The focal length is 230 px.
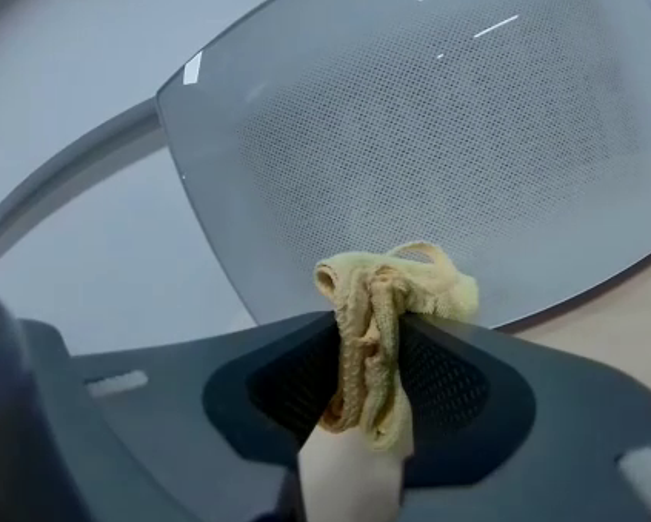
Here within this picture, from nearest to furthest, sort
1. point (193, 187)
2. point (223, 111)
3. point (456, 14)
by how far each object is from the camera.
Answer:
point (456, 14) < point (223, 111) < point (193, 187)

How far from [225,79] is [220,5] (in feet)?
3.869

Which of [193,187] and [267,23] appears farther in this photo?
[193,187]

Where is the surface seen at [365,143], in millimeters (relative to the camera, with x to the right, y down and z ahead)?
(19, -60, 108)

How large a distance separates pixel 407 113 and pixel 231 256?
0.151m

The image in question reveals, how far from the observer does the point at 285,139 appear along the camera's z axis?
0.120 metres

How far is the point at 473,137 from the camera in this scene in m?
0.088

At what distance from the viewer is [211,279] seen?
1.086m

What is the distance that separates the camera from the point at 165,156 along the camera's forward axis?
35.72 inches

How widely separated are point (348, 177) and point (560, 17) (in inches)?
6.01

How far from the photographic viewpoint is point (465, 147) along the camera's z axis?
92 millimetres

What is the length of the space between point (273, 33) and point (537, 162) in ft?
0.543

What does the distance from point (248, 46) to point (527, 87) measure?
0.520 feet

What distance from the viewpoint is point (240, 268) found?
17.6 centimetres

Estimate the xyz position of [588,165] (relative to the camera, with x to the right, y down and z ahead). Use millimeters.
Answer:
(143, -43, 70)

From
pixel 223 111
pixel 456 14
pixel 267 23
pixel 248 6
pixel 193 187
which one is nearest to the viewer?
pixel 456 14

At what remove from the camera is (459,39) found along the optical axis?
66mm

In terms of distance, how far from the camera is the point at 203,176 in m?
0.151

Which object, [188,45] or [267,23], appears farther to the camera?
[188,45]

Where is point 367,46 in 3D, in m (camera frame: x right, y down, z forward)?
(0.016, -0.104, 0.083)

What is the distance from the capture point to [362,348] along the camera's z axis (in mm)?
103

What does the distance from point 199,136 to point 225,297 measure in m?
1.083
